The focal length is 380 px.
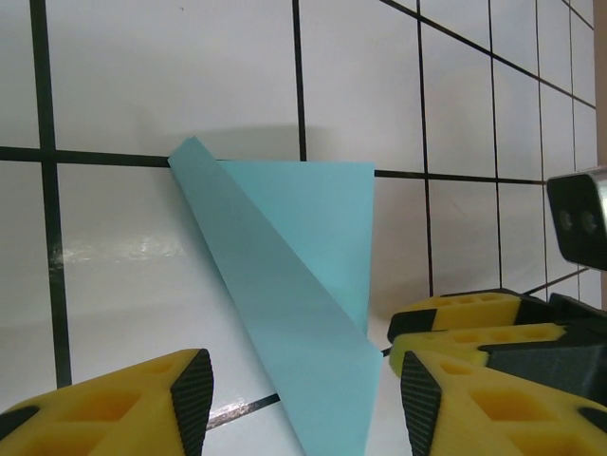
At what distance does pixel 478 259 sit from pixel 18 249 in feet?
0.904

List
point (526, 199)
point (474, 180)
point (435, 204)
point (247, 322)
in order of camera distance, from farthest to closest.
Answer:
point (526, 199) > point (474, 180) > point (435, 204) > point (247, 322)

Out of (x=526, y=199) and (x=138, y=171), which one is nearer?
(x=138, y=171)

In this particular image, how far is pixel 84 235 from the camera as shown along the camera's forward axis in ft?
0.389

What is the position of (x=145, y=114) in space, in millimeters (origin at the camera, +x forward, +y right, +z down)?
(131, -55, -40)

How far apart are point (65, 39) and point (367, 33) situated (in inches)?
5.87

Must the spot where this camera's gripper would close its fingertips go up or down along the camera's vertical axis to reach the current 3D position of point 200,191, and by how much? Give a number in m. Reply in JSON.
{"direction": "up", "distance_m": 0.048}

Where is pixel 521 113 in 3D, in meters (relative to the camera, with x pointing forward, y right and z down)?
(0.334, 0.197, -0.105)

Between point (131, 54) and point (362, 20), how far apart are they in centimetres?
12.9

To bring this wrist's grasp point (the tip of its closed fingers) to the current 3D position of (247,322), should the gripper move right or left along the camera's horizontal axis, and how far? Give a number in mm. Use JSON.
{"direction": "left", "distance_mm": 23}

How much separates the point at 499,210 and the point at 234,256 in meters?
0.247

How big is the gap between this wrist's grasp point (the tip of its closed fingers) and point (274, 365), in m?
0.065

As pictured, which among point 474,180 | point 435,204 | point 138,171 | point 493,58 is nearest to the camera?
point 138,171

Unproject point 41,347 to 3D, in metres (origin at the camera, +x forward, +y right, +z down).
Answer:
(0.111, -0.078, 0.035)

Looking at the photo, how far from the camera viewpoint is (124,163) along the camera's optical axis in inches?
4.97

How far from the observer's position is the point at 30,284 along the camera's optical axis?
0.360ft

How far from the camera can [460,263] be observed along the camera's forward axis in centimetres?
26.3

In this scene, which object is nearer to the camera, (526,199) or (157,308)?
(157,308)

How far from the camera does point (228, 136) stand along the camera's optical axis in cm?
15.1

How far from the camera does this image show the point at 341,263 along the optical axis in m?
0.186

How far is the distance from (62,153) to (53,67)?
26mm

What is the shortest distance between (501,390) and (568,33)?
0.503 meters

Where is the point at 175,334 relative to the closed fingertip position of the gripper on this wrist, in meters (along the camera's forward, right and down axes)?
(0.043, -0.047, 0.004)

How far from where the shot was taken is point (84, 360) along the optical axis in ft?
0.387

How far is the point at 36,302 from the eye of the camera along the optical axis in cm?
11.0

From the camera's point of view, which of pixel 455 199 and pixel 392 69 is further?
pixel 455 199

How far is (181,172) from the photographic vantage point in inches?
5.36
